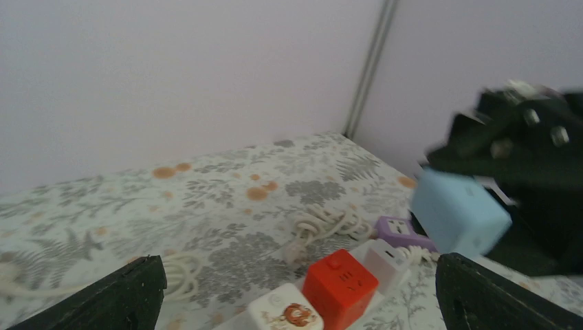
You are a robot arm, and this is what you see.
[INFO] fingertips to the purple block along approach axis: 33 cm.
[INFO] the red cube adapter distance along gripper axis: 16 cm.
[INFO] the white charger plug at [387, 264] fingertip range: 30 cm.
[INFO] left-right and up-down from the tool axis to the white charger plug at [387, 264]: Right 11 cm / down 19 cm.
